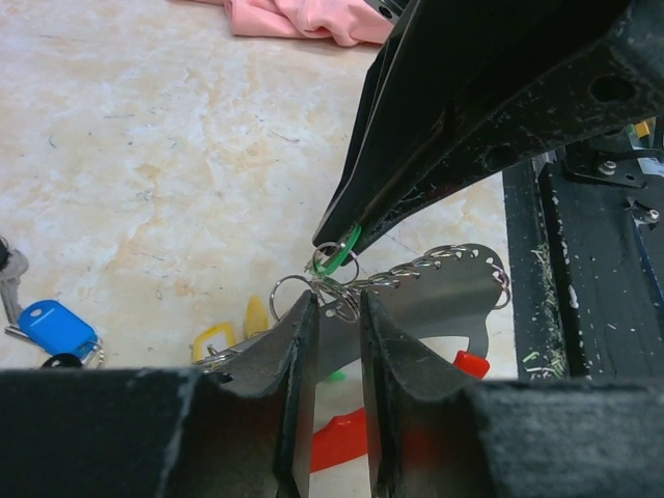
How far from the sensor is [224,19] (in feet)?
1.547

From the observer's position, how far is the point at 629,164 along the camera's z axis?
35.6 centimetres

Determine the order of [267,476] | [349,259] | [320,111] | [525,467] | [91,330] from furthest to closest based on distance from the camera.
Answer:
[320,111] > [91,330] > [349,259] > [267,476] > [525,467]

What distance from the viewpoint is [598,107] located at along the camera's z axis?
8.3 centimetres

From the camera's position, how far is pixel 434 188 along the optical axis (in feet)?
0.401

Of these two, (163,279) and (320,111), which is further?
(320,111)

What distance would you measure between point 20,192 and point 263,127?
187mm

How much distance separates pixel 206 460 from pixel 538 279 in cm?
31.3

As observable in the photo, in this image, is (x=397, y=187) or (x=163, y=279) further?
(x=163, y=279)

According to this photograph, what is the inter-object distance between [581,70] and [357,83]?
364mm

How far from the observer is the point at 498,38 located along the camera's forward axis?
83 mm

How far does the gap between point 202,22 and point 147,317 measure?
37.9 centimetres

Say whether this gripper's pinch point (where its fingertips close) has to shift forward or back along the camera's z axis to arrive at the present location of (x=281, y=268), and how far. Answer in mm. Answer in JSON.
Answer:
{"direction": "forward", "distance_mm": 117}

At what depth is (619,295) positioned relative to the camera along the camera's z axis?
28.0 cm

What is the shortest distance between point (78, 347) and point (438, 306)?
0.621 feet

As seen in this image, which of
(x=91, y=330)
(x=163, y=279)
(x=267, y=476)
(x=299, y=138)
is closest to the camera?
(x=267, y=476)

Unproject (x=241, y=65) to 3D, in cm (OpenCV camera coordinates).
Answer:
(-9.8, -18.8, 41.2)

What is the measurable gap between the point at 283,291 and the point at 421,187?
0.153 metres

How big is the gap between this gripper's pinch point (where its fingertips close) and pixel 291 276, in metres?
0.118

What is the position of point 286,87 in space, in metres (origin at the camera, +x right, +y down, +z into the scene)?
(-0.050, -0.159, 0.397)

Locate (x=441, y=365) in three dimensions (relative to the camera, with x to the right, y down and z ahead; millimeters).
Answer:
(21, 24, 84)

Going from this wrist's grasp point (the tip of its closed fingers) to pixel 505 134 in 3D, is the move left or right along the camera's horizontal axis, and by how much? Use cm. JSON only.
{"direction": "right", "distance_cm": 4.1}

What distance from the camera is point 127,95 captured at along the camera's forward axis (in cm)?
36.3

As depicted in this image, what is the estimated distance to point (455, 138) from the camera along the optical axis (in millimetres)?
110

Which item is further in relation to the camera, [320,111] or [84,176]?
[320,111]

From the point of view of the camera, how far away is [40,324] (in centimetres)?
22.1

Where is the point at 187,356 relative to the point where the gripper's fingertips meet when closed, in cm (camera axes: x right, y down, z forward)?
(-8.4, 4.0, 7.5)
